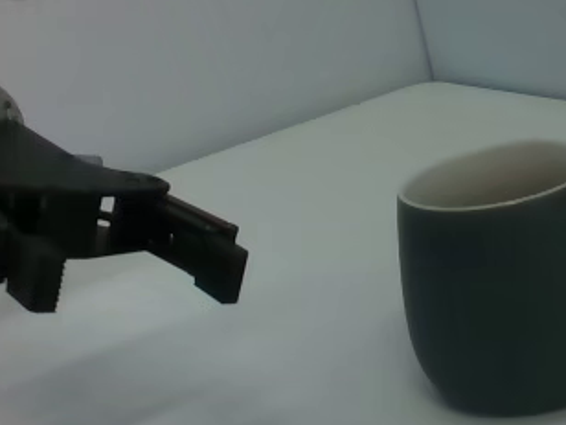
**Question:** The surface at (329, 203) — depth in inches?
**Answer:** 29.6 in or so.

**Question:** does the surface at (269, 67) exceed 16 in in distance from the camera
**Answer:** Yes.

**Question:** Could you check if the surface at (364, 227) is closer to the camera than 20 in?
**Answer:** No.

